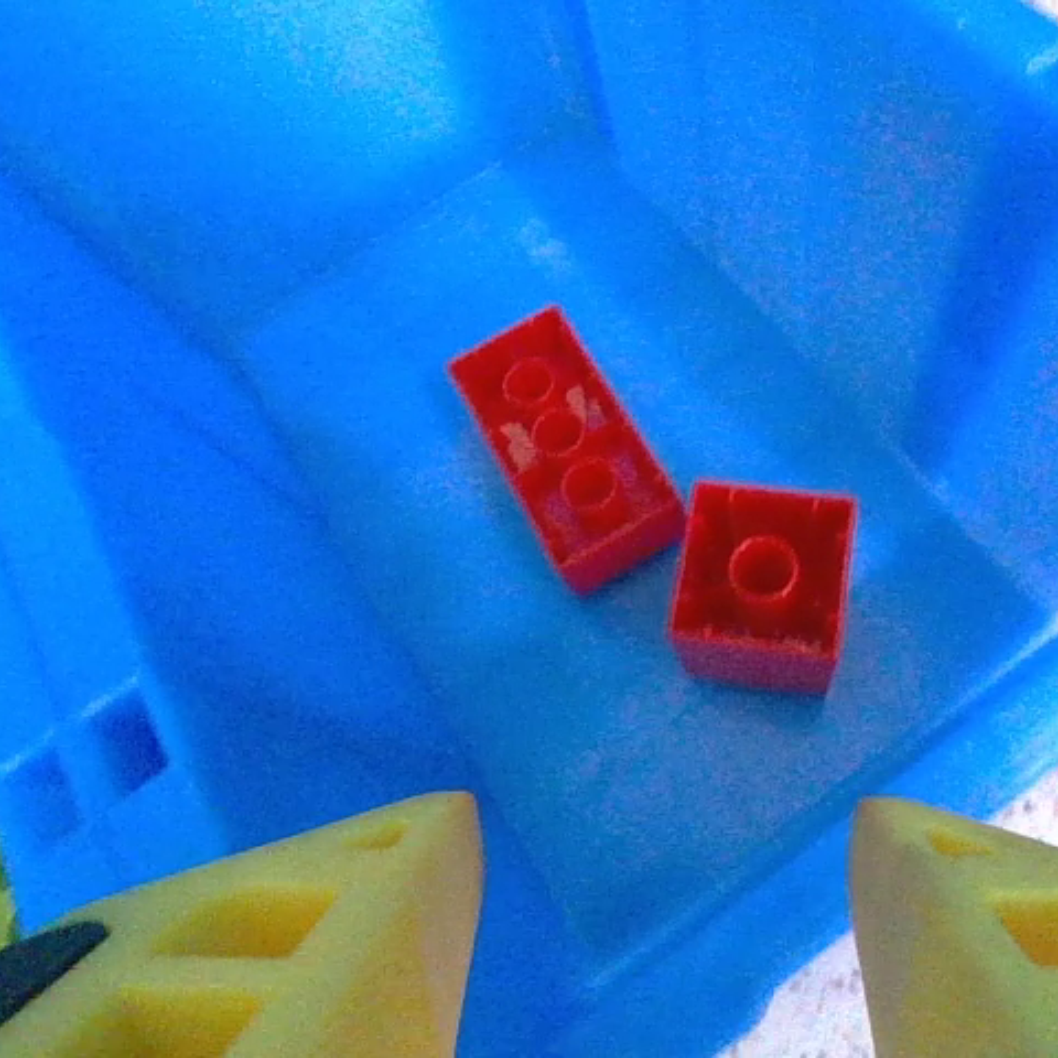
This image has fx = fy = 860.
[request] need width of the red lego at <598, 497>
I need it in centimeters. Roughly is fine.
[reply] 3 cm.
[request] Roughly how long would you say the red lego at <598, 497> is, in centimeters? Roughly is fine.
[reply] 7 cm.
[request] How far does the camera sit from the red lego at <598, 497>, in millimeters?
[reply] 197 mm.
